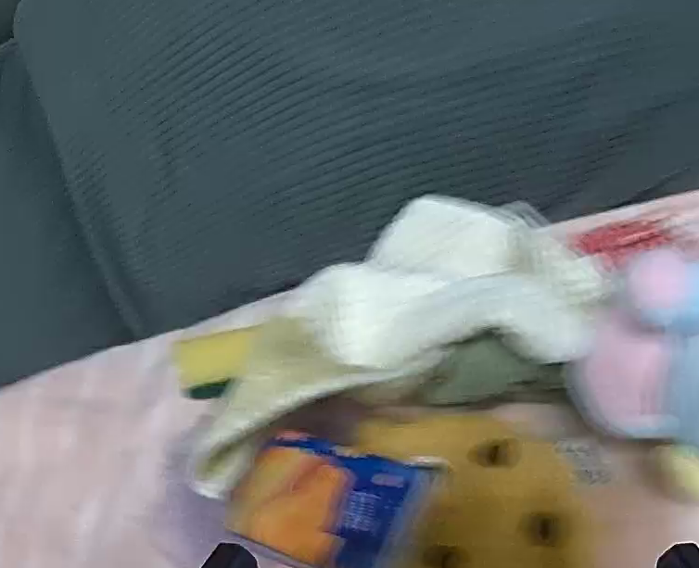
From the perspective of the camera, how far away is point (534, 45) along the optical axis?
266 mm

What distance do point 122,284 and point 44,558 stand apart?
0.723ft

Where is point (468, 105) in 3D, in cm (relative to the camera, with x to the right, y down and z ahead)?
(5.9, -9.7, 29.2)

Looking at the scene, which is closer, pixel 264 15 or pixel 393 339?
pixel 393 339

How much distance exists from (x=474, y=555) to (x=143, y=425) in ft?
0.93

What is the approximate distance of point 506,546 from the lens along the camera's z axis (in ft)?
0.61

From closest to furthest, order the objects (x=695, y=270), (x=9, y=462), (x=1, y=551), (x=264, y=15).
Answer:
(x=695, y=270) → (x=264, y=15) → (x=1, y=551) → (x=9, y=462)

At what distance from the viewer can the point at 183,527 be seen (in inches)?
9.95

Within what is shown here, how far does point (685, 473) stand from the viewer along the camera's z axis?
16.4 centimetres

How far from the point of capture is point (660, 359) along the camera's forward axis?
0.19m

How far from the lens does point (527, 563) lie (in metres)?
0.18

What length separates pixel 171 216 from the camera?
395 millimetres

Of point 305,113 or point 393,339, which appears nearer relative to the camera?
point 393,339

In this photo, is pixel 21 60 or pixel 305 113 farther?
pixel 21 60

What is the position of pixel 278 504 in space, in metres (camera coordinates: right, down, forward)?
(-0.029, 0.083, 0.207)

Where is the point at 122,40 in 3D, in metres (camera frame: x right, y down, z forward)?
(-0.160, -0.171, 0.347)

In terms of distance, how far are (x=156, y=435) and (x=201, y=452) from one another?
0.550ft

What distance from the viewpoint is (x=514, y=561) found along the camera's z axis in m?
0.18

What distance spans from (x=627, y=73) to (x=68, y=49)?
0.37 meters

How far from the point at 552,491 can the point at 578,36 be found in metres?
0.22

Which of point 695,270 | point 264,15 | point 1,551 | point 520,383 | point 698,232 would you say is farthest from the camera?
point 1,551

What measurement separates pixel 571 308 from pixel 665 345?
0.04 metres

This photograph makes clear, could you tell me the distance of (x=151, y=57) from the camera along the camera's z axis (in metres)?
0.34
